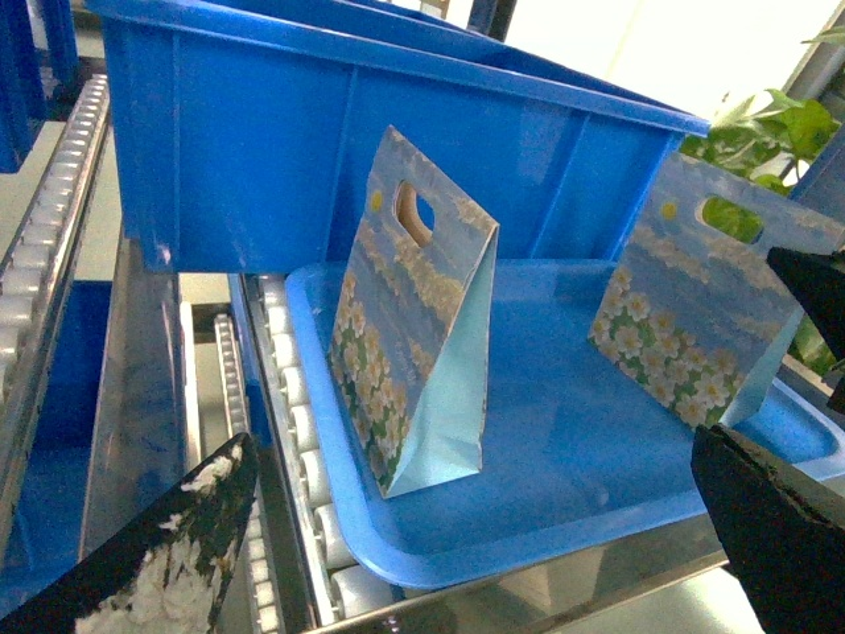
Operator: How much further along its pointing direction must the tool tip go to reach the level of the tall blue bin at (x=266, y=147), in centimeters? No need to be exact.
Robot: 28
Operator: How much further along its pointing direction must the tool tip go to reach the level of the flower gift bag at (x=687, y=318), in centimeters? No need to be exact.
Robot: 24
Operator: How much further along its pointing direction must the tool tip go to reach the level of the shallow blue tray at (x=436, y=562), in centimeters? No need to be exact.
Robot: 6
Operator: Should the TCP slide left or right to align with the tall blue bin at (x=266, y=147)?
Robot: left
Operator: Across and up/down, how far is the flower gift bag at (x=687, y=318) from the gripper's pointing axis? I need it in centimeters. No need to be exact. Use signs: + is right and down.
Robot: 16, 11
